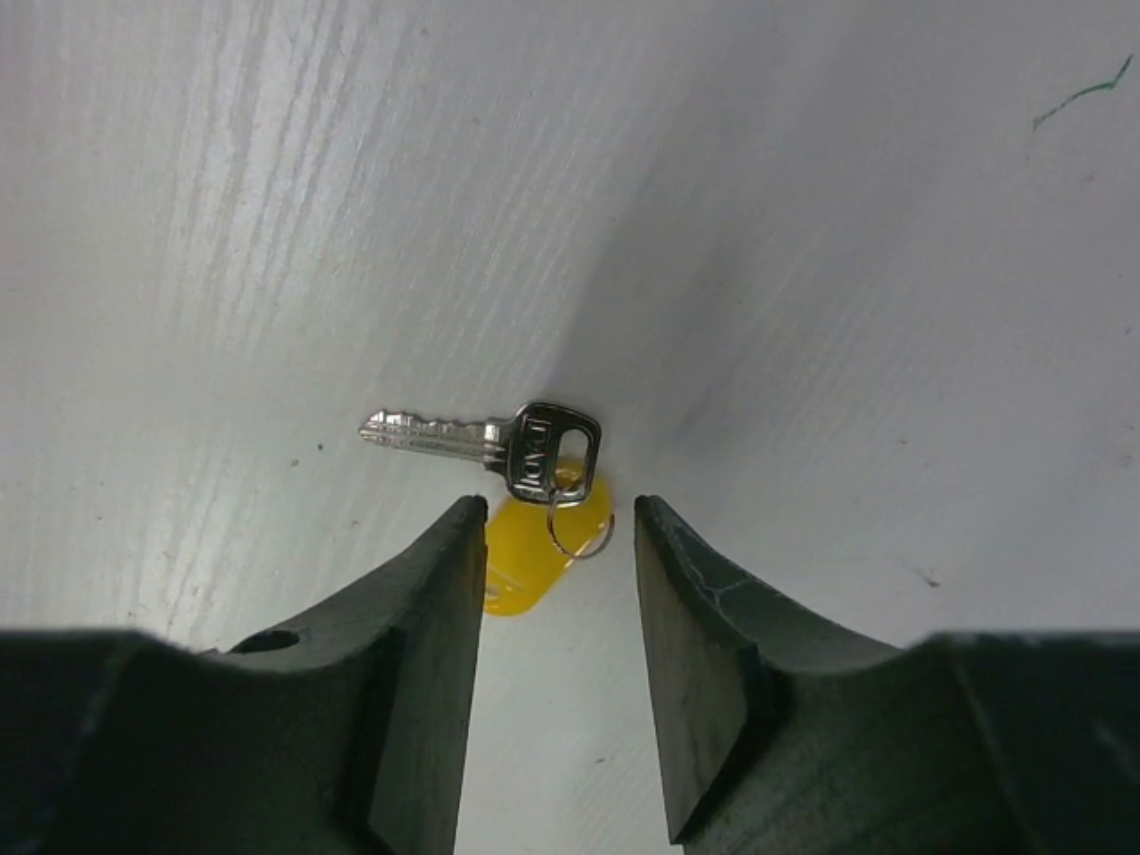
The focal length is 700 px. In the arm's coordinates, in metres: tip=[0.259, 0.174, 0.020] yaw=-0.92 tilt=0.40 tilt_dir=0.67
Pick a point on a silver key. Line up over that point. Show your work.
Silver key: pixel (517, 446)
Spot straight below the gripper: (562, 483)
Offset right in the image ≈ -0.009 m
Offset up in the image ≈ 0.009 m
Image right, in the arm's axes = (cos(yaw), sin(yaw)) = (cos(-0.92), sin(-0.92)) = (0.606, -0.796)
Image up, in the arm's axes = (-sin(yaw), cos(yaw)) = (0.796, 0.606)
Move = offset right × image right + offset up × image up = -0.009 × (0.606, -0.796) + 0.009 × (0.796, 0.606) = (0.002, 0.013) m
Target = tip + move = (0.259, 0.174) + (0.002, 0.013) = (0.261, 0.187) m
Distance to move = √(0.002² + 0.013²) = 0.013 m
Already lined up (within 0.02 m)? 0.013 < 0.02, so yes
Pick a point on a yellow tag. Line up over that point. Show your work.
Yellow tag: pixel (524, 561)
Spot straight below the gripper: (562, 483)
Offset right in the image ≈ -0.009 m
Offset up in the image ≈ -0.025 m
Image right, in the arm's axes = (cos(yaw), sin(yaw)) = (cos(-0.92), sin(-0.92)) = (0.606, -0.796)
Image up, in the arm's axes = (-sin(yaw), cos(yaw)) = (0.796, 0.606)
Move = offset right × image right + offset up × image up = -0.009 × (0.606, -0.796) + (-0.025) × (0.796, 0.606) = (-0.025, -0.008) m
Target = tip + move = (0.259, 0.174) + (-0.025, -0.008) = (0.234, 0.166) m
Distance to move = √((-0.025)² + (-0.008)²) = 0.026 m
Already lined up (within 0.02 m)? 0.026 ≥ 0.02, so no
